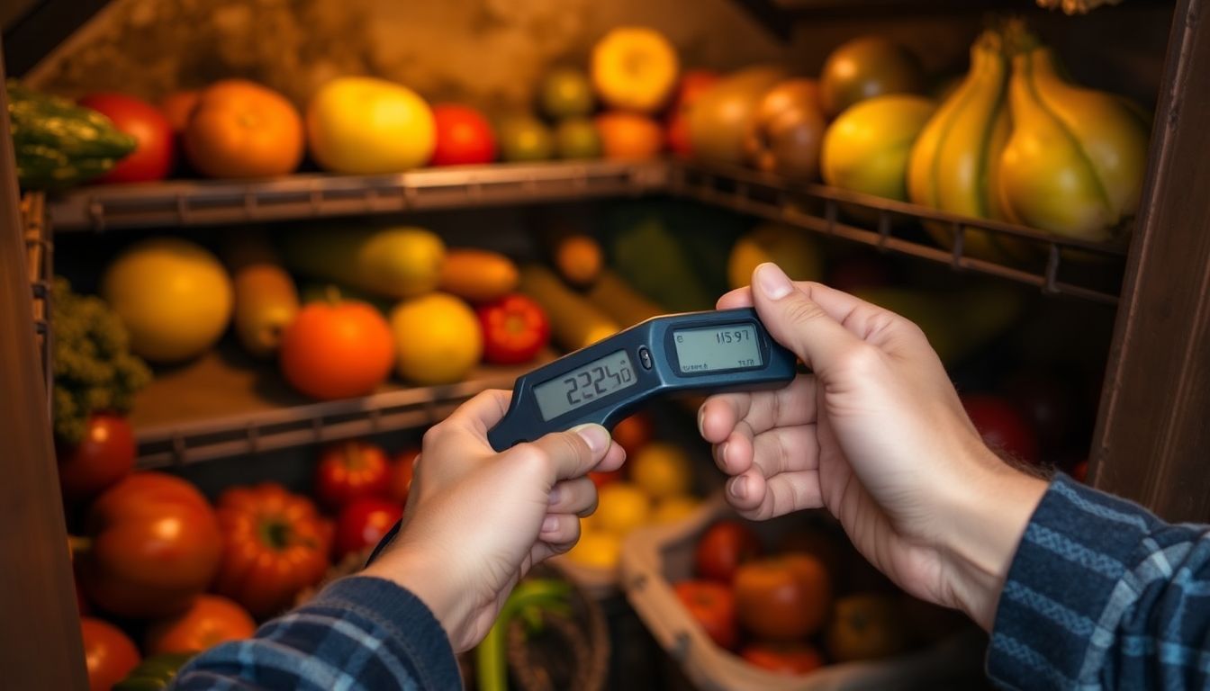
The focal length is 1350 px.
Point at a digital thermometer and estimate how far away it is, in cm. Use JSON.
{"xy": [645, 372], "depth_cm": 67.5}
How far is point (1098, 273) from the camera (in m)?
0.819
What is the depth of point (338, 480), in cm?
119.1
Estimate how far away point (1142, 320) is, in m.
0.720
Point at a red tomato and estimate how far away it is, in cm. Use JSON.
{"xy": [148, 546], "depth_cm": 91.3}
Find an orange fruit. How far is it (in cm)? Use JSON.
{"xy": [243, 132], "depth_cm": 103.1}
